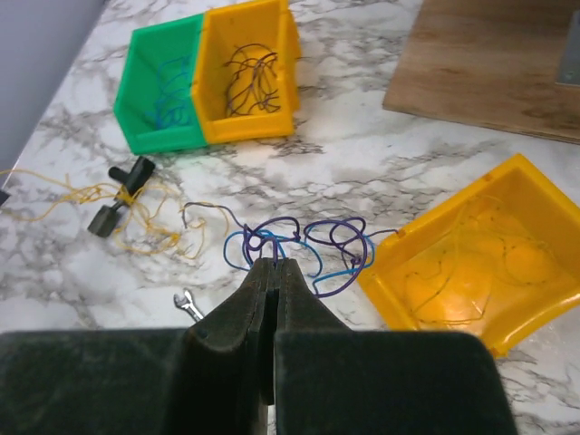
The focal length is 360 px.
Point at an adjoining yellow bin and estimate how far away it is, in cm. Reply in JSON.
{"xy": [486, 266], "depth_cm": 34.9}
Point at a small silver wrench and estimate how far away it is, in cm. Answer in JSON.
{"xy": [184, 303], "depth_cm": 43.5}
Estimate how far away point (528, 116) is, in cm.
37.7
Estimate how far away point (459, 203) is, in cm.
30.3
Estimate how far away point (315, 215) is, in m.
0.425
